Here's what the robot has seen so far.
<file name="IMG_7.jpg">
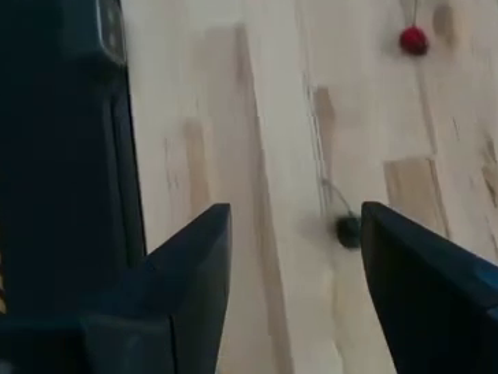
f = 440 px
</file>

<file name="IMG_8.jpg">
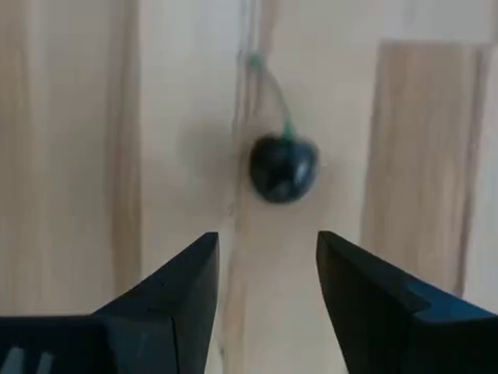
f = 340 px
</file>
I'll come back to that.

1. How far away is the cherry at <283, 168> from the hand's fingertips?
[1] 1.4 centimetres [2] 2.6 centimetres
2
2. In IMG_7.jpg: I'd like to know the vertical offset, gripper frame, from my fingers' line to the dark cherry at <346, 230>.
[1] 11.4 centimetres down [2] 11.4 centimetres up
1
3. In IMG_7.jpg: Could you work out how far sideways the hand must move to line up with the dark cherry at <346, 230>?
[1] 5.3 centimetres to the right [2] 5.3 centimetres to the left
1
